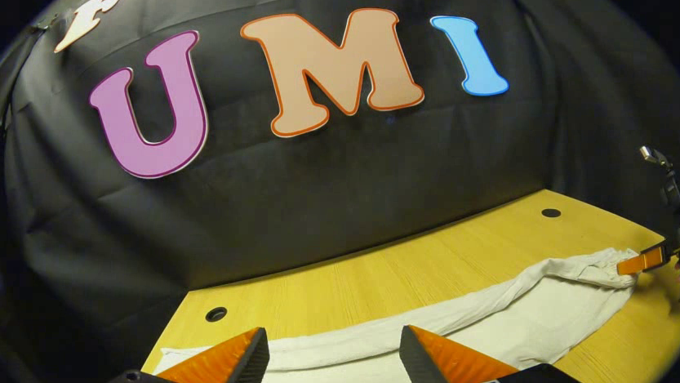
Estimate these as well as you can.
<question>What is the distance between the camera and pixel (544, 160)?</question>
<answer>about 0.631 m</answer>
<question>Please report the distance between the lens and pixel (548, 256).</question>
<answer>about 0.369 m</answer>
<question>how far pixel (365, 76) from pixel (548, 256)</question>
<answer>about 0.540 m</answer>
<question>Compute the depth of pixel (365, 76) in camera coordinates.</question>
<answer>about 0.483 m</answer>
